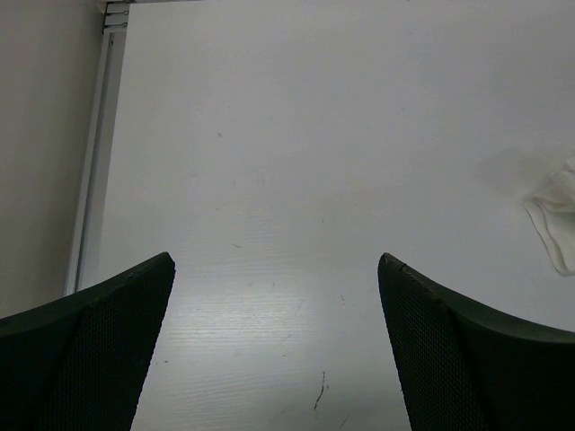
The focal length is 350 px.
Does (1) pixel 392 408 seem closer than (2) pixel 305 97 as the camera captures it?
Yes

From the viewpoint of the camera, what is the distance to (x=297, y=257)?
17.41 inches

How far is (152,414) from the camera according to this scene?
1.239ft

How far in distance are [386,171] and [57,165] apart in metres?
0.46

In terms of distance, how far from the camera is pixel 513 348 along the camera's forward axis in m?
0.06

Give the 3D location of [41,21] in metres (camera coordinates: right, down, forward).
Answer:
(-0.339, -0.273, 0.482)

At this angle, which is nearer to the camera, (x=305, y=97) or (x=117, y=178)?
(x=117, y=178)

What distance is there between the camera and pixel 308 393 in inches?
15.22

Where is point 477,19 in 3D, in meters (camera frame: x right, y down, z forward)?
(0.324, -0.340, 0.594)

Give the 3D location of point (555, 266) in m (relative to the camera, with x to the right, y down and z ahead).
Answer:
(0.336, 0.059, 0.438)

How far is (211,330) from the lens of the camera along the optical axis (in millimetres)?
409

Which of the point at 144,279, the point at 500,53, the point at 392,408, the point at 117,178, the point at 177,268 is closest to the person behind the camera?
the point at 144,279

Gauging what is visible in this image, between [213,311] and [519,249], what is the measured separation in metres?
0.39

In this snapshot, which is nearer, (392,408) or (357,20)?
(392,408)

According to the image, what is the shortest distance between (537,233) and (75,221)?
0.61m

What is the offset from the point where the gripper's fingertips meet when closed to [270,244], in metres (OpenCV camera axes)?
(-0.015, 0.016, 0.298)

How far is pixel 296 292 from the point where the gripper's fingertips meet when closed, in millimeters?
287

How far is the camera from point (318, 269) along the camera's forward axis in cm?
43.7

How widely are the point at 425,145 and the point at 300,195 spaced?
19.7 centimetres

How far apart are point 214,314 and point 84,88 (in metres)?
0.42

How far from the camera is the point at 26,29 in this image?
0.45m

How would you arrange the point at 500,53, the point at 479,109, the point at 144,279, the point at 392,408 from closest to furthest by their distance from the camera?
the point at 144,279
the point at 392,408
the point at 479,109
the point at 500,53

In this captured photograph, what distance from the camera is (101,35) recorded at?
604 millimetres

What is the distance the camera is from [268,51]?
1.851 feet

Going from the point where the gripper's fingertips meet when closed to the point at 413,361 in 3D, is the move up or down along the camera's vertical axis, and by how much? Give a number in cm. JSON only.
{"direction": "down", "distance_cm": 2.6}

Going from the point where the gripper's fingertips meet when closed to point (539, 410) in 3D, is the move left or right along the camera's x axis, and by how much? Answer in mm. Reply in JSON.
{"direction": "right", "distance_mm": 47}

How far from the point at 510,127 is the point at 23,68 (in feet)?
2.22
